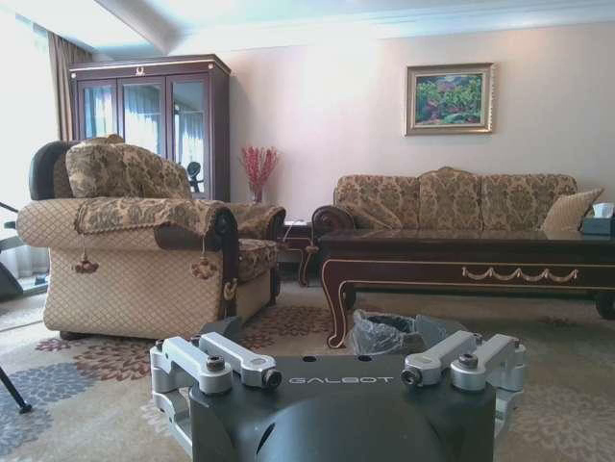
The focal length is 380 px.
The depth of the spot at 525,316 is 221 cm.
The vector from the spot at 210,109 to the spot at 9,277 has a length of 207 cm.
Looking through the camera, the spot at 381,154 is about 365 cm away.
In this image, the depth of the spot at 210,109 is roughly 348 cm.
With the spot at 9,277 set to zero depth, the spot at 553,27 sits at 81 cm.
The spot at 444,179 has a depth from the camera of 332 cm.
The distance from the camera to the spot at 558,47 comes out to 333 cm.
